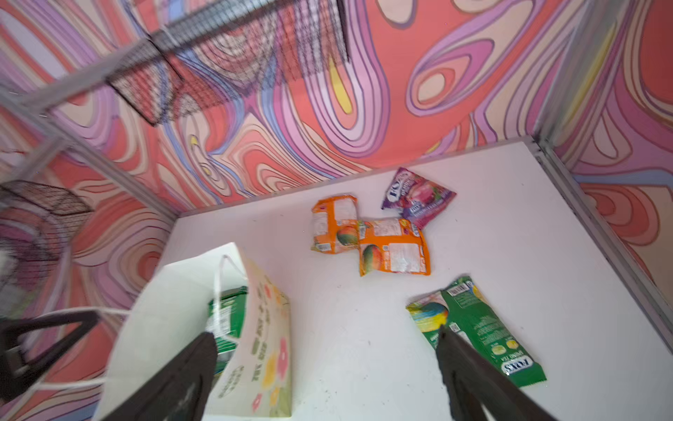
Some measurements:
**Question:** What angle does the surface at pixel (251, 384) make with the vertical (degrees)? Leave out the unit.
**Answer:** 0

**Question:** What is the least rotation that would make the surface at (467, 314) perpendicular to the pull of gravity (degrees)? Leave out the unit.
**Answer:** 12

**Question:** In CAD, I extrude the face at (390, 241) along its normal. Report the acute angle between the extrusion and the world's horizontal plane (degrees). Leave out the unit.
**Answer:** 78

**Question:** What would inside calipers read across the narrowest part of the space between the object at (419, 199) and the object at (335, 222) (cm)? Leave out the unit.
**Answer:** 6

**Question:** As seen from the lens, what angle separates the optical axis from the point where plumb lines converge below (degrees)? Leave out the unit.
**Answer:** 39

